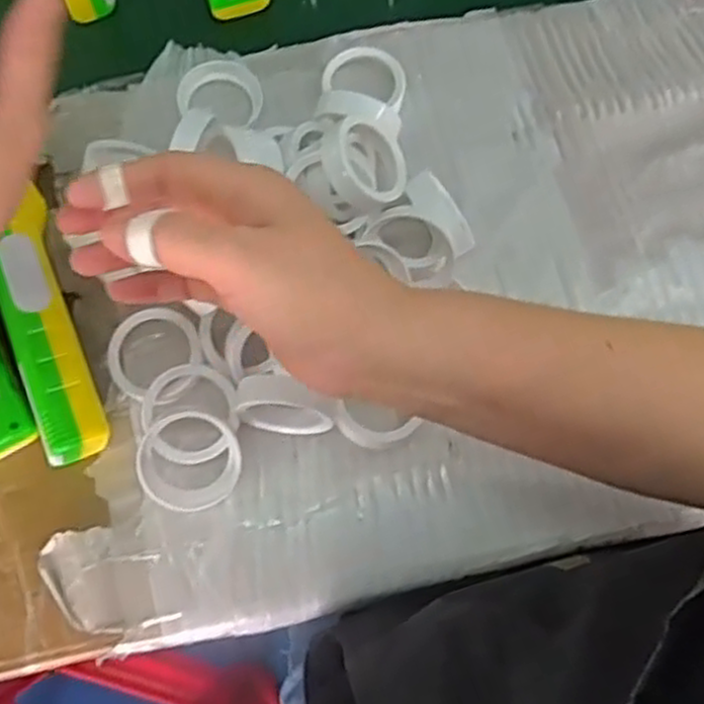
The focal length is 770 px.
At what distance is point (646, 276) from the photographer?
46.9 centimetres

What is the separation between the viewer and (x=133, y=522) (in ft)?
1.388

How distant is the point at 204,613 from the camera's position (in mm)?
410

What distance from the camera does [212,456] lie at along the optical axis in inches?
16.46

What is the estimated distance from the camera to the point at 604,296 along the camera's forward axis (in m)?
0.464

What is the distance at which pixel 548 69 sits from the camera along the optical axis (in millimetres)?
487

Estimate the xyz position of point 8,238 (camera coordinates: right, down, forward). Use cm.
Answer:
(-18.9, -6.2, 40.7)

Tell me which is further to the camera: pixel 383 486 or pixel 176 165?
pixel 383 486

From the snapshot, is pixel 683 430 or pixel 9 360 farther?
pixel 9 360

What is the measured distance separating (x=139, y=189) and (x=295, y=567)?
21.9 cm

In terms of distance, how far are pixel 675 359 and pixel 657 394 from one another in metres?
0.018

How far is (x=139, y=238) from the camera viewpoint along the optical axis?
27.6 centimetres

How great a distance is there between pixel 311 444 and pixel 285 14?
0.316 m

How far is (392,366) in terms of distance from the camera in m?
0.289

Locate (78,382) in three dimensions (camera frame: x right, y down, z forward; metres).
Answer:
(-0.146, 0.016, 0.405)

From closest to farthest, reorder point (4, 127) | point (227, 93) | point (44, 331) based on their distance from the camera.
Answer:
1. point (4, 127)
2. point (44, 331)
3. point (227, 93)

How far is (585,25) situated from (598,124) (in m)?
0.073

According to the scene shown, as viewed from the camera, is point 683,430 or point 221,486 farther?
point 221,486

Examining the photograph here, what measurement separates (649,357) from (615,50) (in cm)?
28.0

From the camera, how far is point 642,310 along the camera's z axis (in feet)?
1.519

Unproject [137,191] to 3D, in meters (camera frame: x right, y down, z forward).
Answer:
(-0.089, -0.066, 0.308)

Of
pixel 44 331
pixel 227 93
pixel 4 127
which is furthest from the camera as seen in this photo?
pixel 227 93

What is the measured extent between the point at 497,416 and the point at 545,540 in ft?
0.488
